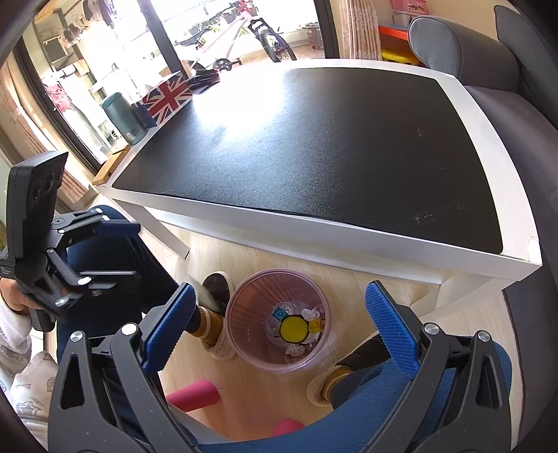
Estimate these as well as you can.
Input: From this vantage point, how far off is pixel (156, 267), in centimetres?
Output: About 37.8 centimetres
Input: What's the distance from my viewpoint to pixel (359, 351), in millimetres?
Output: About 425 millimetres
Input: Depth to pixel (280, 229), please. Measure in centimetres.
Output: About 23.1 centimetres
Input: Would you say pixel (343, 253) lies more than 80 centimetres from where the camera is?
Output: Nope
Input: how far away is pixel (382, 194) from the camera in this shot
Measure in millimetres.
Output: About 188 millimetres
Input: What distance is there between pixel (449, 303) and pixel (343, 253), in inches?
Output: About 9.3 inches
